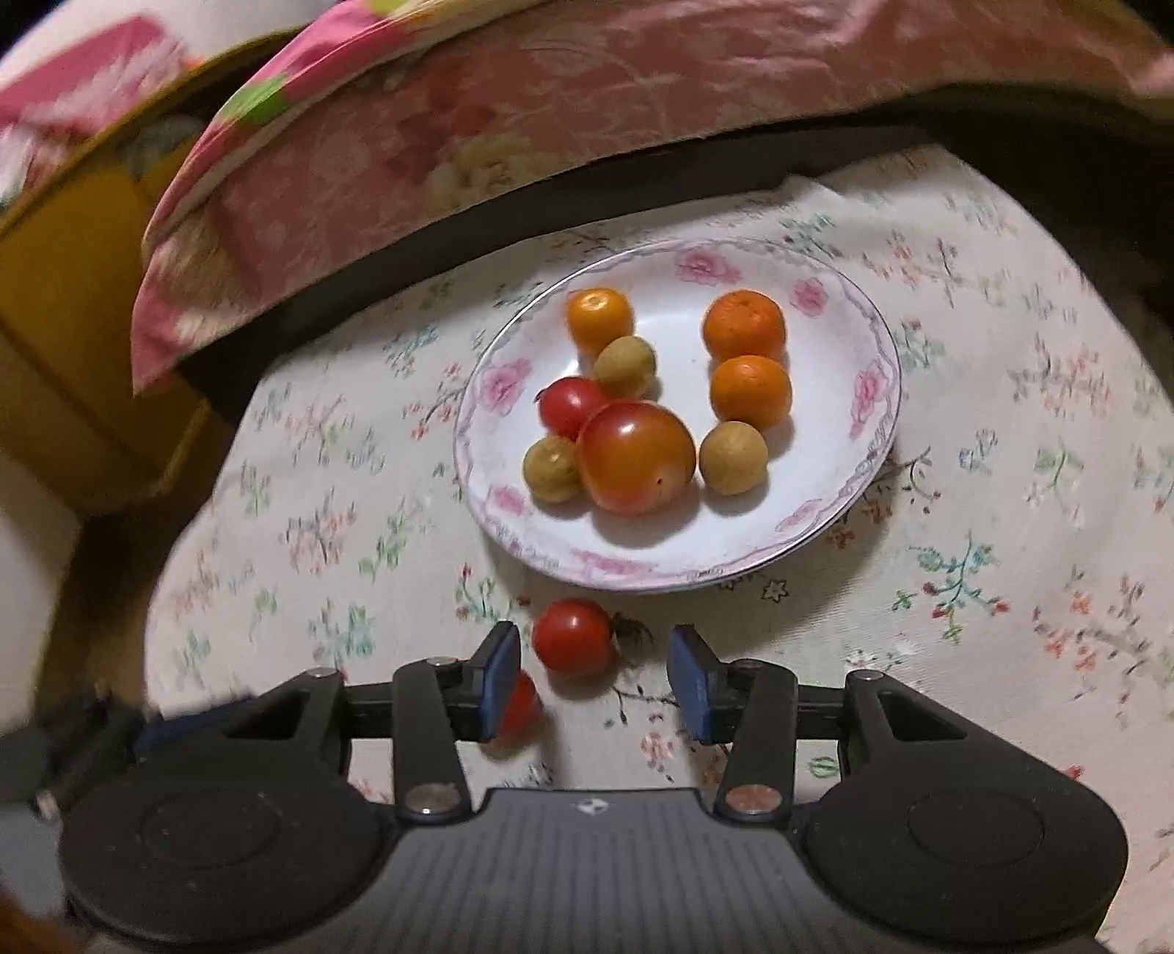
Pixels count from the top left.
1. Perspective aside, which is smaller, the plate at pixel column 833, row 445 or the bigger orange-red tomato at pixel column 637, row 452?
bigger orange-red tomato
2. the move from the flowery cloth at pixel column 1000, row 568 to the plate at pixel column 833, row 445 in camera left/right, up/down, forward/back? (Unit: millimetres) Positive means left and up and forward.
53, 44, 35
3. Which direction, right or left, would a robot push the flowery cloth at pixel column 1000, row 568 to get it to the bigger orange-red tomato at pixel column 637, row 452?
left
